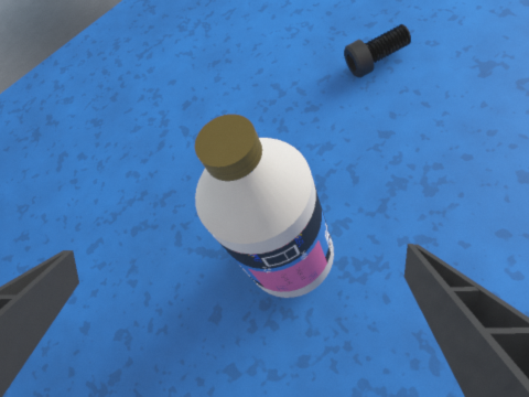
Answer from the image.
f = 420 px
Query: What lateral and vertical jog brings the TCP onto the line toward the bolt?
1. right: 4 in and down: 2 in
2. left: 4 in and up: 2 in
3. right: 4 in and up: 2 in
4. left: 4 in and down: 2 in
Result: 3
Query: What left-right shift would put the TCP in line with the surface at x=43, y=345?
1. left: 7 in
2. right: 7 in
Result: 1
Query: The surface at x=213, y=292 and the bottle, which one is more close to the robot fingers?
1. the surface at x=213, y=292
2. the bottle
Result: 2
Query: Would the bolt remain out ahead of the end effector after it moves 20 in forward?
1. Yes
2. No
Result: 2
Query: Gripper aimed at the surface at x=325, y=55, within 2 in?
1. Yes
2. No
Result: 2
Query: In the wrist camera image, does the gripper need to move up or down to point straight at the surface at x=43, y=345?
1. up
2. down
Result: 2
